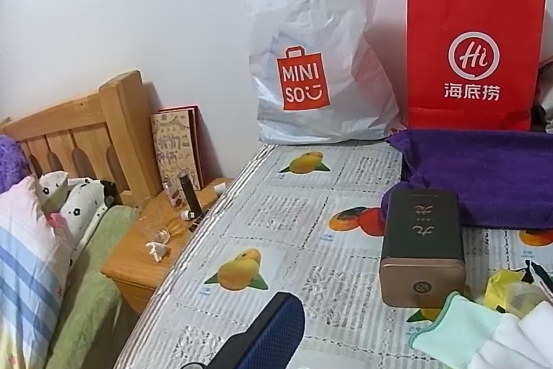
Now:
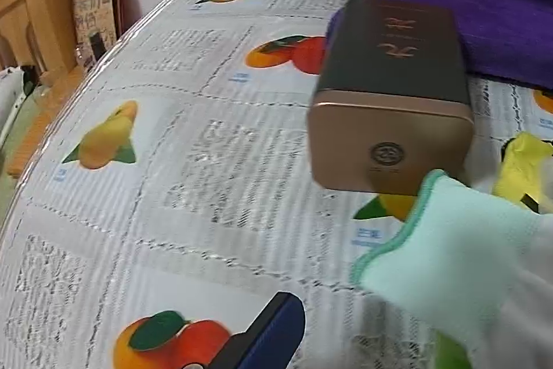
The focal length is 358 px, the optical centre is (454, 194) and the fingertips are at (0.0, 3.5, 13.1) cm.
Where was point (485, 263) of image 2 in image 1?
[469, 338]
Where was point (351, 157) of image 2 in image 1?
[403, 290]
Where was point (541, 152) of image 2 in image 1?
[512, 279]
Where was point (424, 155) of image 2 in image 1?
[442, 285]
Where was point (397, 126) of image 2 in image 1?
[426, 273]
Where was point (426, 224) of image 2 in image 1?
[444, 322]
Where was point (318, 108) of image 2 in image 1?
[384, 268]
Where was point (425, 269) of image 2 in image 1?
[441, 344]
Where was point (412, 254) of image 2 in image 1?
[434, 337]
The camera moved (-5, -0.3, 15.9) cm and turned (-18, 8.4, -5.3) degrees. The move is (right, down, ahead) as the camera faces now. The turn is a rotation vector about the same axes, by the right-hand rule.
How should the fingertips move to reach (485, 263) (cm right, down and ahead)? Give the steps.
Same point in image 1: (469, 338)
Lens distortion: small
With the camera's turn undone = (469, 338) rotated by (18, -8.4, 5.3) degrees = (409, 217)
Shift in x = 409 − 485 = -76 px
Pixels from centre = 409 − 454 = -45 px
Depth = (focal length × move right − pixels from centre × move ahead) ÷ shift = (358 × (-5) − (-45) × 15.9) ÷ (-76) = (-1790 − (-715.5)) ÷ (-76) = -1074.5 ÷ (-76) = 14.1 cm
Right of the camera = (x − centre x) × depth ÷ focal length = (485 − 454) × 14.1 ÷ 358 = 1.2 cm
Down from the camera = (y − centre y) × depth ÷ focal length = (263 − 194) × 14.1 ÷ 358 = 2.7 cm
From the fingertips = (right, down, depth) − fingertips = (1.2, 2.7, 14.1) − (0.0, 3.5, 13.1) = (1.2, -0.8, 1.0) cm
If I closed now, would that point be between the fingertips? maybe
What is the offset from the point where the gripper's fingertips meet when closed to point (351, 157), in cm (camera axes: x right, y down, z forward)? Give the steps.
Same point in image 1: (403, 290)
Lens distortion: too large to triangulate
Depth by eye ≈ 17.4 cm
Right of the camera ≈ -5.2 cm
Down from the camera ≈ -1.8 cm
From the fingertips = (right, down, depth) − fingertips = (-5.2, -1.8, 17.4) − (0.0, 3.5, 13.1) = (-5.2, -5.3, 4.3) cm
If I closed now, would that point be between the fingertips? no
